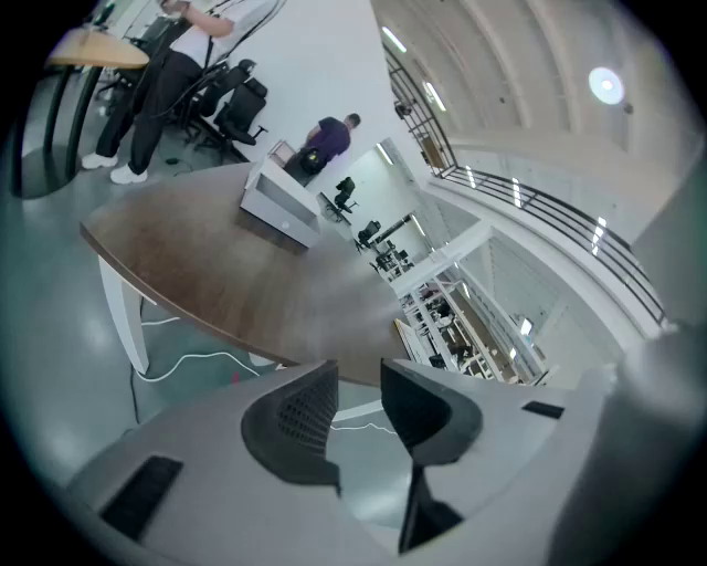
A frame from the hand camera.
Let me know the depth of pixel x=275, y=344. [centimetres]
Pixel x=275, y=344 sits about 23.3 cm away.
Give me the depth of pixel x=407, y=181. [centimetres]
It's 471.1 cm away.
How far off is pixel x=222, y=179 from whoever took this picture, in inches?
It's 12.7 in away.
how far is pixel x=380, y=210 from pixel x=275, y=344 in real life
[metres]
Approximately 5.601 m.
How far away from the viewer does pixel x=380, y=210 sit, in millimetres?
It's about 5213 mm away.
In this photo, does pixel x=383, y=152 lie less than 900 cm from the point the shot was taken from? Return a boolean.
True
